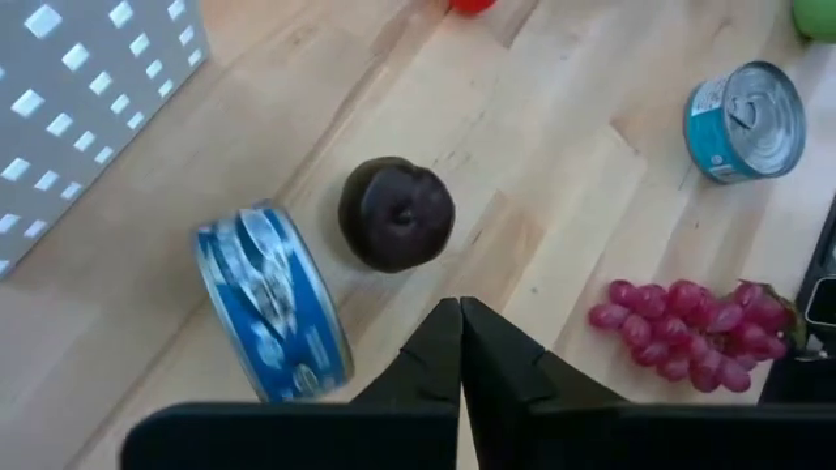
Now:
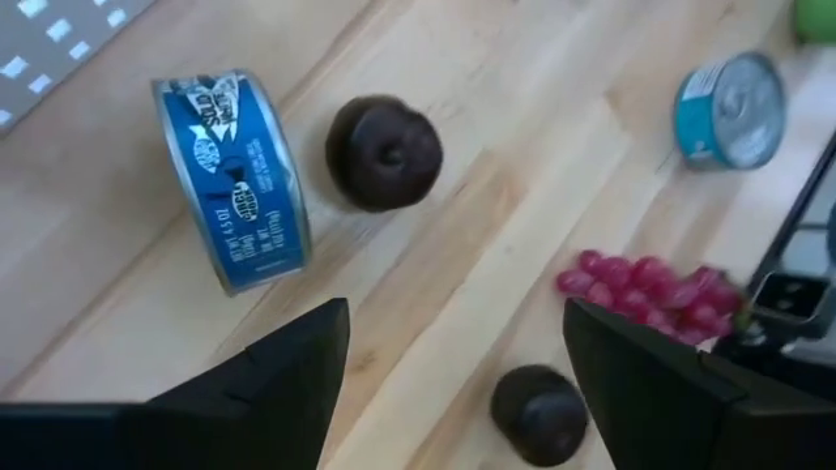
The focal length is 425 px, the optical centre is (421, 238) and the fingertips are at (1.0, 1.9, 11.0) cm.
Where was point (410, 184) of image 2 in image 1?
[425, 240]
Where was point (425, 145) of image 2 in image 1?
[434, 201]
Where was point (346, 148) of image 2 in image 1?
[358, 216]
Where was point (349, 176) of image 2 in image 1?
[364, 244]
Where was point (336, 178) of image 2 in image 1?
[351, 243]
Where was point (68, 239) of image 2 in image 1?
[99, 338]
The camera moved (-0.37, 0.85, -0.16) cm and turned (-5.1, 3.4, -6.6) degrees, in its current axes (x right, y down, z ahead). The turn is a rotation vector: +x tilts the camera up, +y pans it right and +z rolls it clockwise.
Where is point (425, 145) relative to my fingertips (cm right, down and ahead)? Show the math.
In image 1: (434, 201)
Lens distortion: small
Without the rotation = (434, 201) rotated by (5.1, -3.4, 6.6) degrees = (415, 163)
Disparity in y = 163 - 145 = 18 px
Pixels from centre = 163 - 238 = -75 px
Depth = (focal length × move down - pixels from centre × move ahead) / disparity = (425 × 0.85 - (-75) × (-0.16)) / 18 = (361.25 - 12) / 18 = 349.25 / 18 = 19.4 cm
Right of the camera = (x - centre x) × depth / focal length = (425 - 421) × 19.4 / 425 = 0.2 cm
Down from the camera = (y - centre y) × depth / focal length = (145 - 238) × 19.4 / 425 = -4.2 cm
From the fingertips = (right, down, depth) - fingertips = (0.2, -4.2, 19.4) - (1.0, 1.9, 11.0) = (-0.8, -6.1, 8.4) cm
Between the fingers? no
